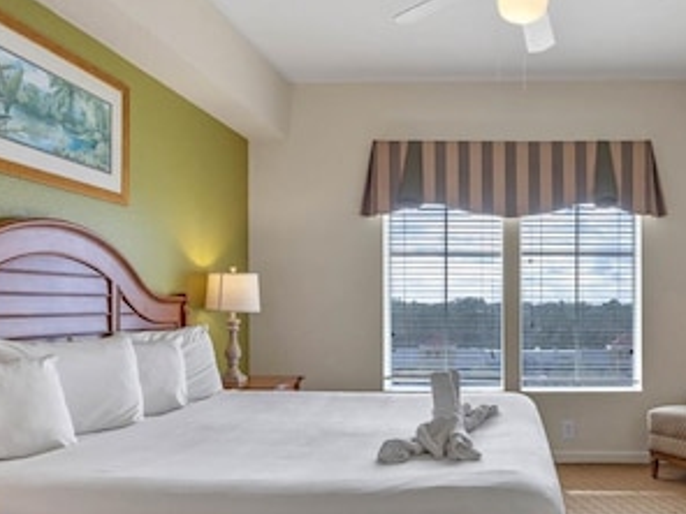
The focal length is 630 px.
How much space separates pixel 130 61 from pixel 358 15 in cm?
122

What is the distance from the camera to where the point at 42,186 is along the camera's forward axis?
3.09 metres

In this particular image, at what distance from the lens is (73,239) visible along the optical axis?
3160mm

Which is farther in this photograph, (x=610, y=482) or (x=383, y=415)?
(x=610, y=482)

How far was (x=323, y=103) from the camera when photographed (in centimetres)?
498

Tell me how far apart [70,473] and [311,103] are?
3.57m

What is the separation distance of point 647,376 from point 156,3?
150 inches

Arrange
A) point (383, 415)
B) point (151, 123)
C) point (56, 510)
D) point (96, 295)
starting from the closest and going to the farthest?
point (56, 510)
point (383, 415)
point (96, 295)
point (151, 123)

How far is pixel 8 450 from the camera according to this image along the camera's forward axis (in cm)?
221

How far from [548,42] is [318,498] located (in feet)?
7.82

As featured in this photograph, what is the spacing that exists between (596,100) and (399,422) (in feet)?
10.2

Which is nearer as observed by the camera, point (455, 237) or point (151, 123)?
point (151, 123)

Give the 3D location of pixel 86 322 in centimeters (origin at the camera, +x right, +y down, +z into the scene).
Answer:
(-112, 32, 323)

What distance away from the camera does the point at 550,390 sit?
4436 mm

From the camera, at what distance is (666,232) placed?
14.2 feet

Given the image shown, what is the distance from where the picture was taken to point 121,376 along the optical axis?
2.86 meters

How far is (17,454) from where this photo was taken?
222 centimetres

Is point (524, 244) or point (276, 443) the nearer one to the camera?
point (276, 443)

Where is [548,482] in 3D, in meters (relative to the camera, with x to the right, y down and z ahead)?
(0.58, 0.64, 1.66)

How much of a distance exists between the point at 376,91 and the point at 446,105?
53 centimetres

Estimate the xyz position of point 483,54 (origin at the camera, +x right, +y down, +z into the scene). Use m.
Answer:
(0.96, -1.34, 4.19)

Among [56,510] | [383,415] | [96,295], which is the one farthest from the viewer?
[96,295]

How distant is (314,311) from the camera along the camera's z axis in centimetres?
494
